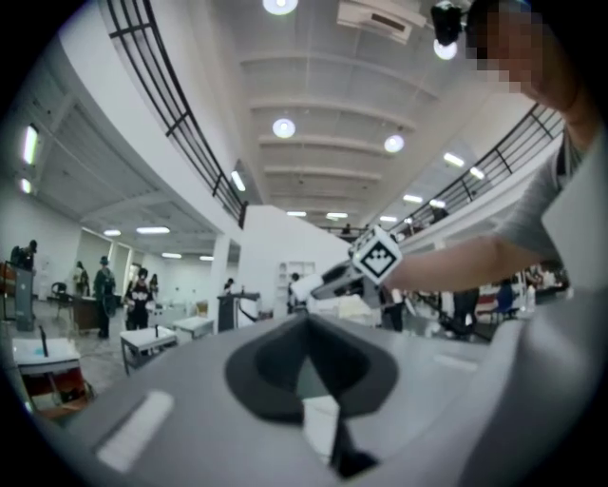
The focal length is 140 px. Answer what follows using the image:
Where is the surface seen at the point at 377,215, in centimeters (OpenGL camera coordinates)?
(401.4, 156.7, -724.3)

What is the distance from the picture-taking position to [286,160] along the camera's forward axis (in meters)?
5.560

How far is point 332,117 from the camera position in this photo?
12.533 feet

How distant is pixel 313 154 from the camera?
5297mm

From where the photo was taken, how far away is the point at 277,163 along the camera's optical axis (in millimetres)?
5718

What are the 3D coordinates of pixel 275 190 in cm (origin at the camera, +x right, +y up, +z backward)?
(-154.5, 282.5, -721.7)

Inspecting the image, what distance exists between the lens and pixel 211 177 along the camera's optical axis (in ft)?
8.059

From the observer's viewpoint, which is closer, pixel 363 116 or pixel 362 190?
pixel 363 116

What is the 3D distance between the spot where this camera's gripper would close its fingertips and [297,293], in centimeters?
19.2

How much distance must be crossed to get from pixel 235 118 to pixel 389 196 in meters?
6.563

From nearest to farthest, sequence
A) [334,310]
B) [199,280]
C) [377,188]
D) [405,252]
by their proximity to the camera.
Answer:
[334,310] → [405,252] → [199,280] → [377,188]

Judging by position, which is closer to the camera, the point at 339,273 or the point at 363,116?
the point at 339,273

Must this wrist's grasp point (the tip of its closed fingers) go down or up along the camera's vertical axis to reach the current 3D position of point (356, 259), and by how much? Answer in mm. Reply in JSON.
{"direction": "up", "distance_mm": 27}

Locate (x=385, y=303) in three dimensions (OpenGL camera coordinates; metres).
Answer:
(0.172, -0.128, -0.268)

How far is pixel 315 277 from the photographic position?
31.1cm

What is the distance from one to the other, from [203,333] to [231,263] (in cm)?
419.5

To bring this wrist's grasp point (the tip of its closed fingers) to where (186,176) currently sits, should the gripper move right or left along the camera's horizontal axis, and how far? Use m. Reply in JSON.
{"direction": "left", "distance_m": 1.688}

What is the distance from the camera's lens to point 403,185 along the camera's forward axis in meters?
4.902

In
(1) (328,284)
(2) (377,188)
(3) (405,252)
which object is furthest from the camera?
(2) (377,188)

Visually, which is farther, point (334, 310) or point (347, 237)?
point (347, 237)

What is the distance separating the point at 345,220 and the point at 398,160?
522.8cm

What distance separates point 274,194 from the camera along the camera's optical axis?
24.496 ft

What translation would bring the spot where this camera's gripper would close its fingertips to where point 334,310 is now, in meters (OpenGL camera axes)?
(0.773, -1.645, -3.300)

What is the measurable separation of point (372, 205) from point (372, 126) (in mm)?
4188

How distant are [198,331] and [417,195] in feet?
32.389

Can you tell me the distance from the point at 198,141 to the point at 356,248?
3.146 meters

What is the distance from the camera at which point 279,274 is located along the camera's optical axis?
3558 millimetres
